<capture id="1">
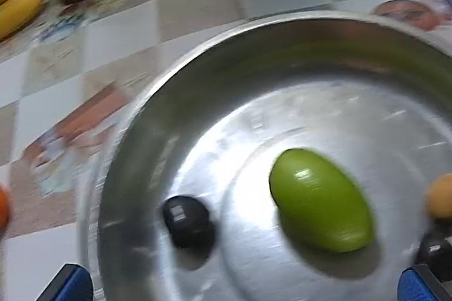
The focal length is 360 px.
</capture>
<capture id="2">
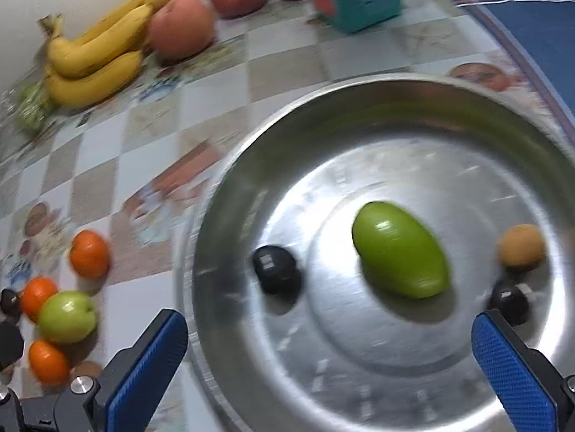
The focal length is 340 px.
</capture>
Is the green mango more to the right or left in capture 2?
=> right
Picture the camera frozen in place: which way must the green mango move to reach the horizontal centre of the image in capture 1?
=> left
